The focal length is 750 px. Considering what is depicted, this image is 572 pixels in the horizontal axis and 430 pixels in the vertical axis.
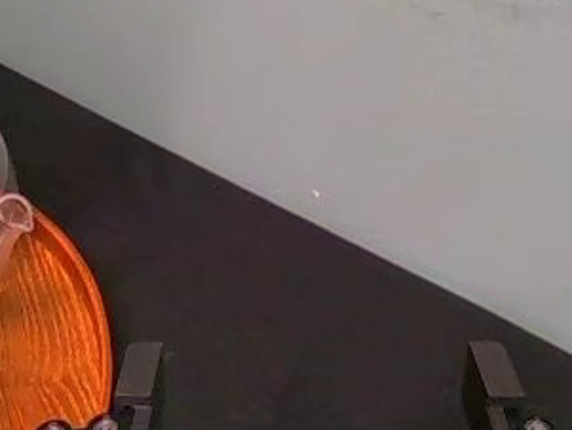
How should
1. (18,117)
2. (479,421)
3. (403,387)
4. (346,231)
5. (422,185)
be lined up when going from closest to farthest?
1. (479,421)
2. (403,387)
3. (422,185)
4. (346,231)
5. (18,117)

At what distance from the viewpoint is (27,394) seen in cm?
31.7

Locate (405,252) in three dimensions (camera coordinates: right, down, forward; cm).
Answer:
(6.9, 2.1, 43.3)

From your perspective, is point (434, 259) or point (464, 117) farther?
point (434, 259)

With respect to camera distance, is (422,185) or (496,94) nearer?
(496,94)

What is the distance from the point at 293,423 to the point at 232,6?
0.237m

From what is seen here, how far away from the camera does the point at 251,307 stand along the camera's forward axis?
0.387 metres

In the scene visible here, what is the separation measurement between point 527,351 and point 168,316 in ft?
0.597

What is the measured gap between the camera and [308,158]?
1.459 feet

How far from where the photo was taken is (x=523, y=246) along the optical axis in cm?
39.2

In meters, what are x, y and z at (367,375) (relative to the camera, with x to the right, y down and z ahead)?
(0.038, 0.075, 0.359)

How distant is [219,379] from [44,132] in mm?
241

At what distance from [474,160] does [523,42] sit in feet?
0.222

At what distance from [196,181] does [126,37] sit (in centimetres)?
11.0

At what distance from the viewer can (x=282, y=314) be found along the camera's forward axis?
0.384m

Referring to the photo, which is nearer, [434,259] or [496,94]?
[496,94]

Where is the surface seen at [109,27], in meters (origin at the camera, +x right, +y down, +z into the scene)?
(-0.119, -0.126, 0.495)

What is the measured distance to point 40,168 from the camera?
46.2cm

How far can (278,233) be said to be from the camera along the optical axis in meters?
0.441

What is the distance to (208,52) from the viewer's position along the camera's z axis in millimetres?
456

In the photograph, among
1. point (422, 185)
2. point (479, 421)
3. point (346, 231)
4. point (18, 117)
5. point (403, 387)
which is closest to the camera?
point (479, 421)

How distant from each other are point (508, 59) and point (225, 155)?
194 mm

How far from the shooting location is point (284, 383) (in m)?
0.348
